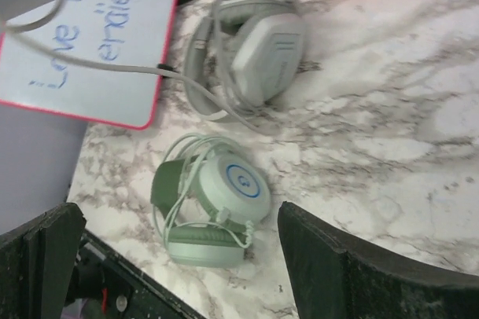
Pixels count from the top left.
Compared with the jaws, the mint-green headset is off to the right.
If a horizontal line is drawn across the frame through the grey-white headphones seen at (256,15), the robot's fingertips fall below it.
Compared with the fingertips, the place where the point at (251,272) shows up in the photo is lower.
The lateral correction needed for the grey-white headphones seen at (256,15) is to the right.
